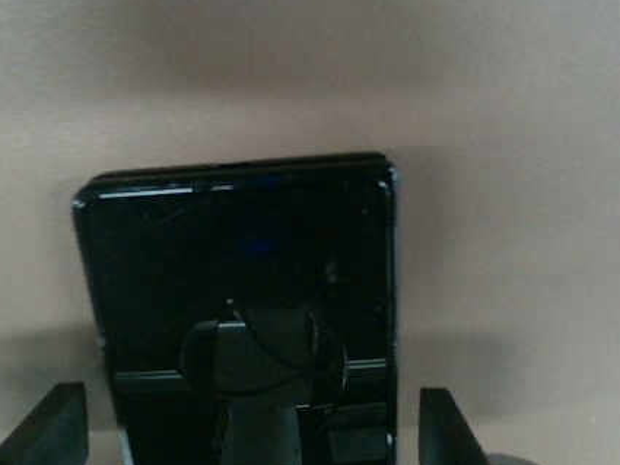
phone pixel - (x=241, y=282)
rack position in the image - Can't see any rack
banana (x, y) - Not in the image
